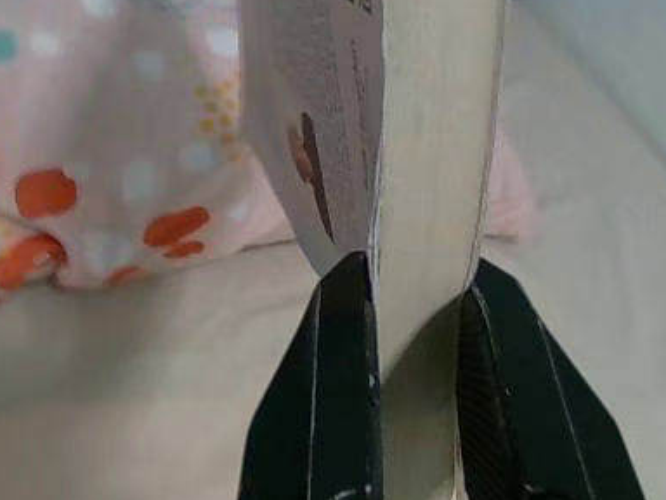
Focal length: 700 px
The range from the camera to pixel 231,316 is 18.6 in.
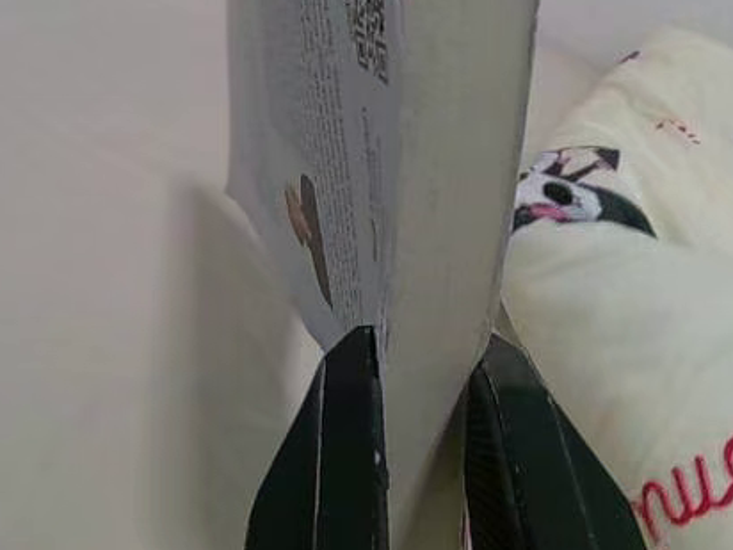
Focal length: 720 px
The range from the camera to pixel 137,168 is 15.9 in.
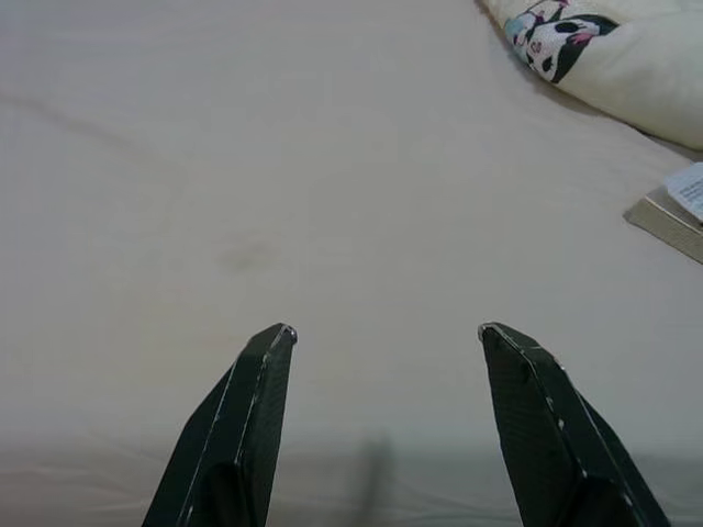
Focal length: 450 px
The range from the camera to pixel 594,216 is 13.4 in.
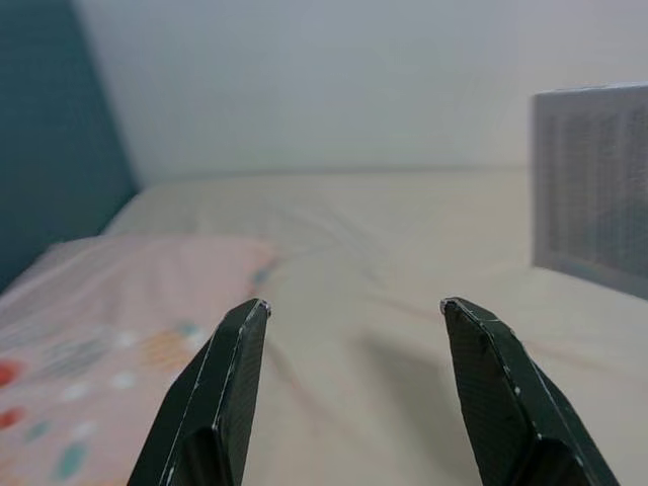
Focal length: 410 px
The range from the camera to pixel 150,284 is 22.2 in.
